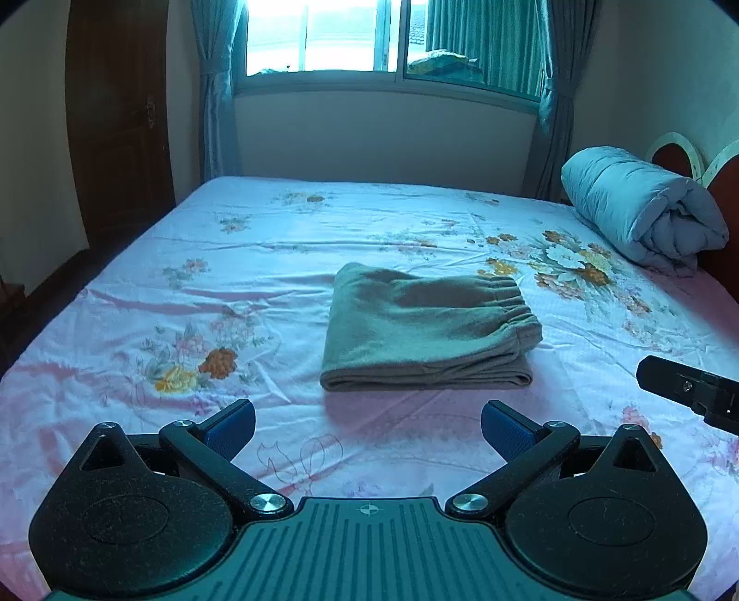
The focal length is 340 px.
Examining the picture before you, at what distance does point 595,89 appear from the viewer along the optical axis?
4.061 feet

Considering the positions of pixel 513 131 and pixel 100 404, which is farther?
pixel 513 131

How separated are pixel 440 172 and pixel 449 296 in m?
1.317

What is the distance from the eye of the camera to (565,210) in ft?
3.921

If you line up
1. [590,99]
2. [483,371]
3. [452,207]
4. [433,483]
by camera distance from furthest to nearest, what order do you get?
1. [590,99]
2. [452,207]
3. [483,371]
4. [433,483]

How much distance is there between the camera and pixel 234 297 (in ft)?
1.940

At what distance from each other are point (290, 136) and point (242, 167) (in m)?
0.306

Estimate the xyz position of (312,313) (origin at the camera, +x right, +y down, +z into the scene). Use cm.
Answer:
(-9.3, -0.8, 56.2)

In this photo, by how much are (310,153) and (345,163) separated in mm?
184

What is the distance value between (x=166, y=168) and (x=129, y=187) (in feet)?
1.031

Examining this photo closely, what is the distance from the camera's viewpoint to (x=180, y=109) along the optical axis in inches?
54.30

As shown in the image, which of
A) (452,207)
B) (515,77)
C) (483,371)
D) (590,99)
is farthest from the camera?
(515,77)

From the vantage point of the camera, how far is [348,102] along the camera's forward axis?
1.434 metres

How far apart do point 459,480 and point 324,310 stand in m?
0.347

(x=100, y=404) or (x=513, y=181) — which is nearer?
(x=100, y=404)

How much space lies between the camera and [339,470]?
33.8 cm

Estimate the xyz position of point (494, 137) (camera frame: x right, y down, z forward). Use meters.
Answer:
(0.643, -0.931, 1.516)

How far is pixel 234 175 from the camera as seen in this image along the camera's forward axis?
154.4 cm

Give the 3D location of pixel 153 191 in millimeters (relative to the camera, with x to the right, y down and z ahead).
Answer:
(-1257, -742, 1622)

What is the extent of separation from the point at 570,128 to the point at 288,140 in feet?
4.751

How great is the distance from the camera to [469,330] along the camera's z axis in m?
0.472

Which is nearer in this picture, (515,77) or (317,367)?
(317,367)

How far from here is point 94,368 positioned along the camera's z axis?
41.3 cm
